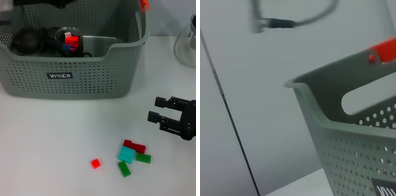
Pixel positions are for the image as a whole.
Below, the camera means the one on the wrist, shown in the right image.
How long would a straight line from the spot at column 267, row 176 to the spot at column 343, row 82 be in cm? 39.9
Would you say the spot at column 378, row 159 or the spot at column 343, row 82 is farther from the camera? spot at column 343, row 82
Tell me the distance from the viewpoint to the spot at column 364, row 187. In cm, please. 43.2
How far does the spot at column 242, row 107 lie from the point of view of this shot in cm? 89.4
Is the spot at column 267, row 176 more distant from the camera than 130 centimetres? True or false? false
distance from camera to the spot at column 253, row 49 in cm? 88.6
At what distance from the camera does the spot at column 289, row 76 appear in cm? 90.7
